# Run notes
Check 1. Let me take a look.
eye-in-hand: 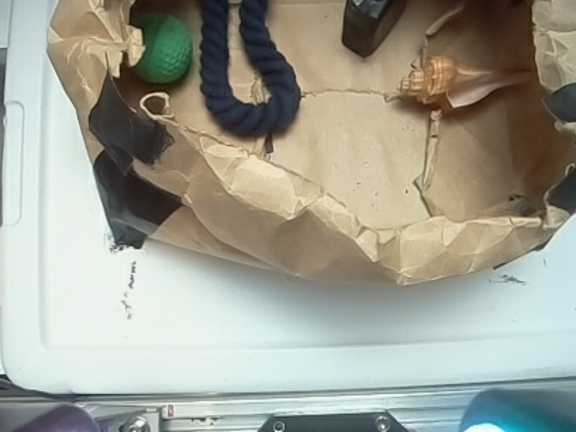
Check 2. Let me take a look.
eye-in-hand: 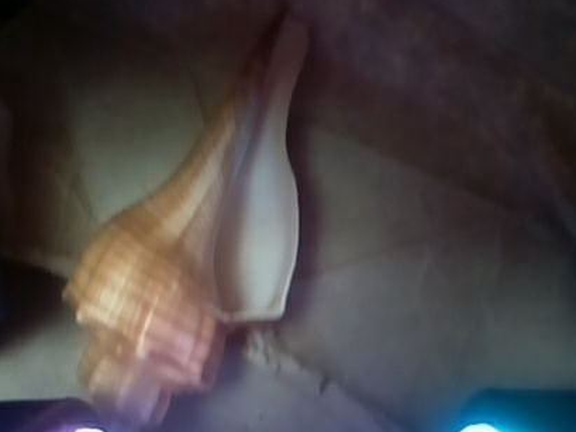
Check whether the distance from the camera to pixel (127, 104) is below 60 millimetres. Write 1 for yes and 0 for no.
0
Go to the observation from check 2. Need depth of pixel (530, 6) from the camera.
The depth is 102 millimetres.
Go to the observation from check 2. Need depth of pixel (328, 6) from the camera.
Close to 101 millimetres.
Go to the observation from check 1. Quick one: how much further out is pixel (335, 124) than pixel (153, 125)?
Something like 115 millimetres.
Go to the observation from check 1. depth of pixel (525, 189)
286 millimetres, roughly.
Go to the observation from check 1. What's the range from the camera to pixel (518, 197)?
Roughly 281 millimetres.
